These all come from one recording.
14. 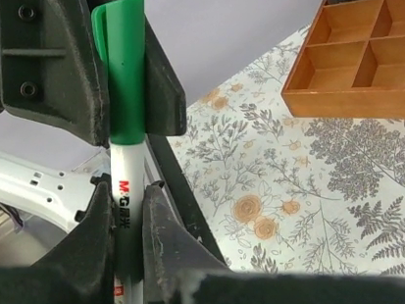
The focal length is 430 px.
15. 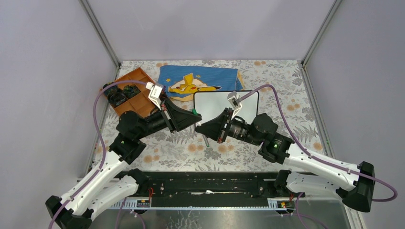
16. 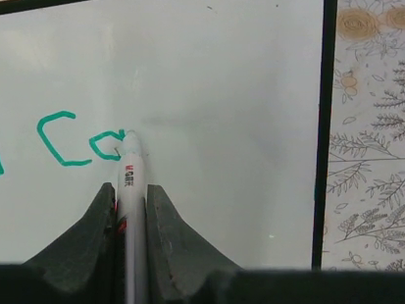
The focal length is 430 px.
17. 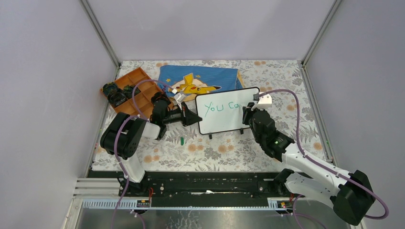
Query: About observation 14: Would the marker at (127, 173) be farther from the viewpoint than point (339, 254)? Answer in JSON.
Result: {"result": false}
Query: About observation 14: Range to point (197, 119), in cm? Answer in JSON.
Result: {"result_cm": 71.5}
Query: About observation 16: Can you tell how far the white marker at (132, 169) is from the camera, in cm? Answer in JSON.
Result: {"result_cm": 15.9}
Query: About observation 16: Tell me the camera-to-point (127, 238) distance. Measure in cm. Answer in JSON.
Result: {"result_cm": 11.2}
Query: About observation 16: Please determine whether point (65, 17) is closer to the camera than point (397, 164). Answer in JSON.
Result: {"result": true}
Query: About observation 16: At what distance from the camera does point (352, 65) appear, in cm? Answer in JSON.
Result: {"result_cm": 39.7}
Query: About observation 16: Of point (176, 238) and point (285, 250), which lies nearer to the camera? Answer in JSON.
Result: {"result": "point (176, 238)"}
